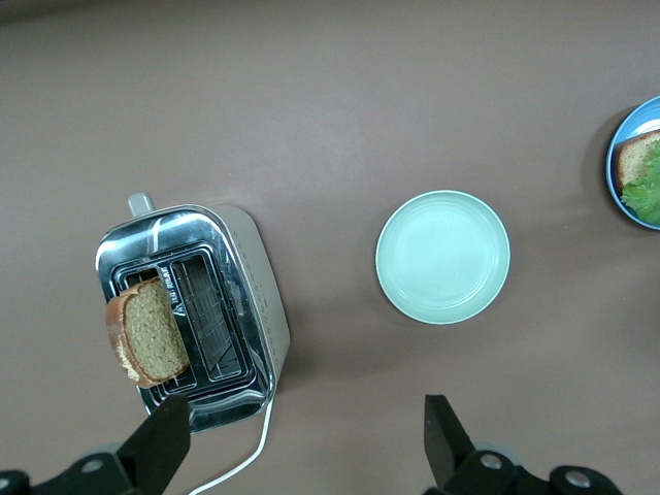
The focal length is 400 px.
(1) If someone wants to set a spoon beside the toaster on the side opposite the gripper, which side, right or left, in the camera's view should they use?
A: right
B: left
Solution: B
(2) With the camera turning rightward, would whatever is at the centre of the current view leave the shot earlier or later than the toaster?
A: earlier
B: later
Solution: B
